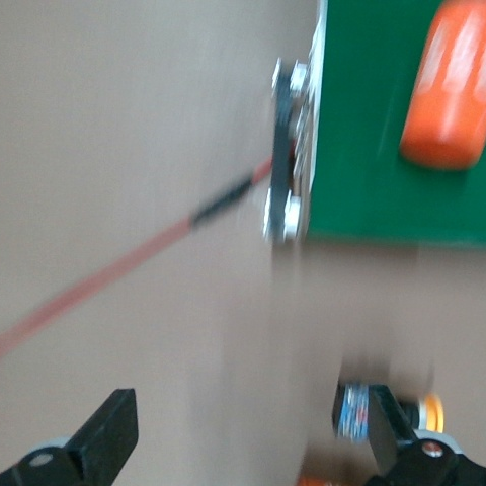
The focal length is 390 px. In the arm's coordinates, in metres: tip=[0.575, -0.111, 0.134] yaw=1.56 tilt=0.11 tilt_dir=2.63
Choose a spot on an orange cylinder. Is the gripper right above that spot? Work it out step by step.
Orange cylinder: pixel (453, 103)
Going straight down, the gripper lands at: (257, 328)
Offset right in the image ≈ 0.113 m
Offset up in the image ≈ 0.142 m
Image right, in the arm's axes = (cos(yaw), sin(yaw)) = (cos(1.56), sin(1.56)) = (0.011, 1.000)
Image up, in the arm's axes = (-sin(yaw), cos(yaw)) = (-1.000, 0.011)
Move = offset right · image right + offset up · image up = 0.113 · (0.011, 1.000) + 0.142 · (-1.000, 0.011) = (-0.141, 0.115) m
Goal = tip + move = (0.575, -0.111) + (-0.141, 0.115) = (0.434, 0.004) m
Distance to move = √((-0.141)² + 0.115²) = 0.182 m
Lined up (within 0.02 m)? 0.182 ≥ 0.02, so no
